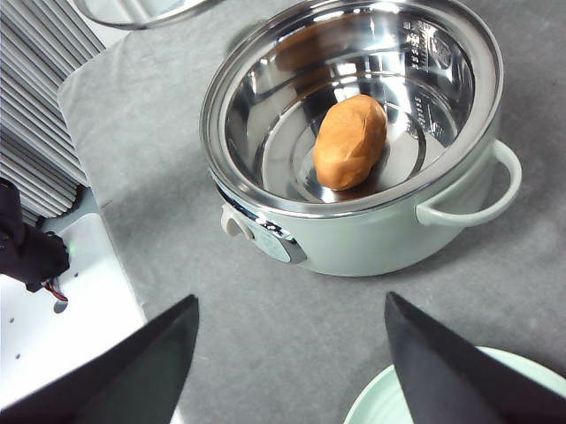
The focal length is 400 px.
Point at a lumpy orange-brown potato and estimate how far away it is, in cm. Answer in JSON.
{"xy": [350, 140], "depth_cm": 33.2}
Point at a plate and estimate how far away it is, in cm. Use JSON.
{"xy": [380, 404], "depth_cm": 31.4}
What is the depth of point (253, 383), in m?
0.364
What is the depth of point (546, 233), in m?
0.349
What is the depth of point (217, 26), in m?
0.648
